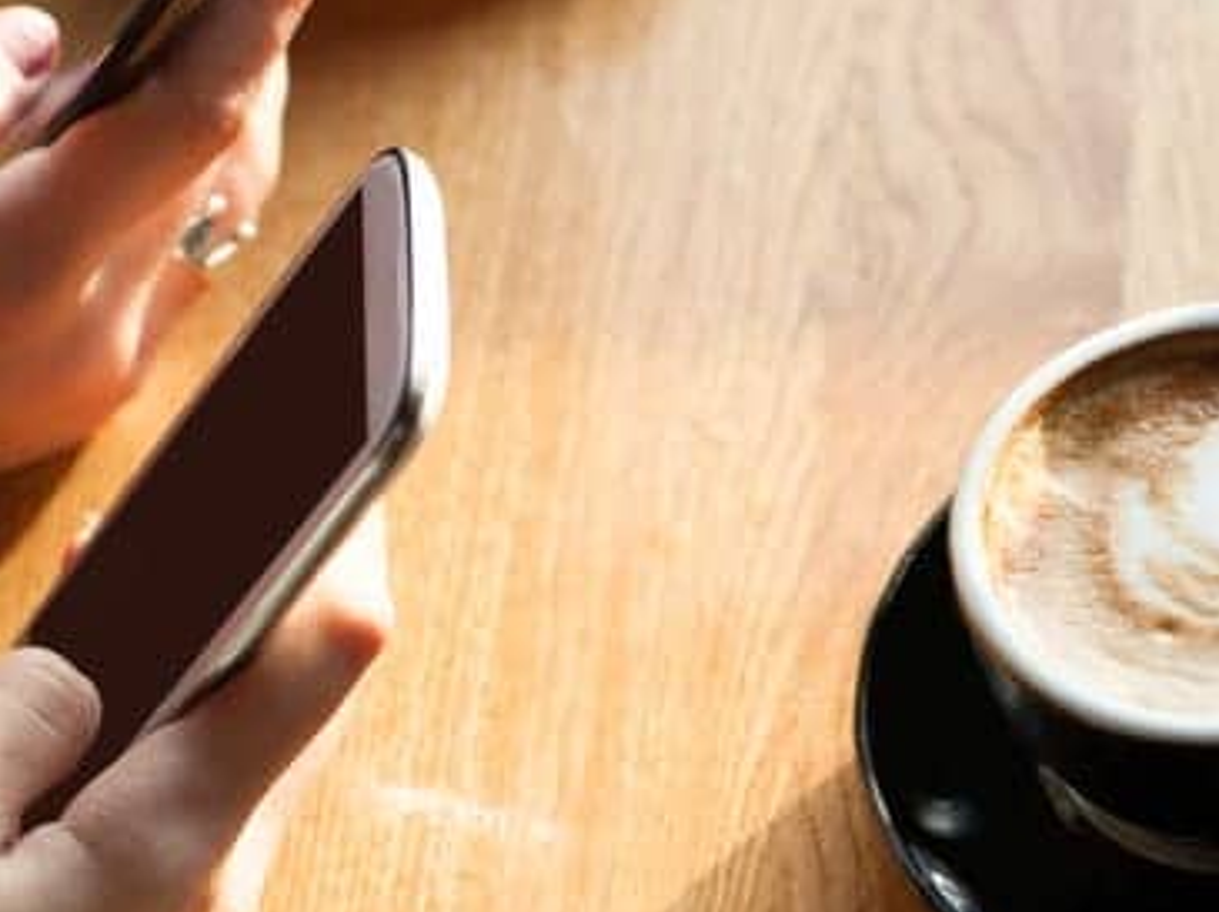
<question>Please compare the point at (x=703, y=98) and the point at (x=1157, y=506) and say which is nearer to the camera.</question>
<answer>The point at (x=1157, y=506).</answer>
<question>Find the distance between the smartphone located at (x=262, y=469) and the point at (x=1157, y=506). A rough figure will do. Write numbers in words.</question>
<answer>Fifteen centimetres.</answer>
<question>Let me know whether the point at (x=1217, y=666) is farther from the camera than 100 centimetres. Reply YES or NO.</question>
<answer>NO.</answer>
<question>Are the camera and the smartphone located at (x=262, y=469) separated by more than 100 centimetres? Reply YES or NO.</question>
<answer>NO.</answer>
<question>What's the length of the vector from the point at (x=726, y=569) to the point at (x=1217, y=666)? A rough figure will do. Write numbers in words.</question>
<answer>Thirteen centimetres.</answer>
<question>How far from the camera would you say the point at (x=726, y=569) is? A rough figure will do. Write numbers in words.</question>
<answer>Ninety-four centimetres.</answer>
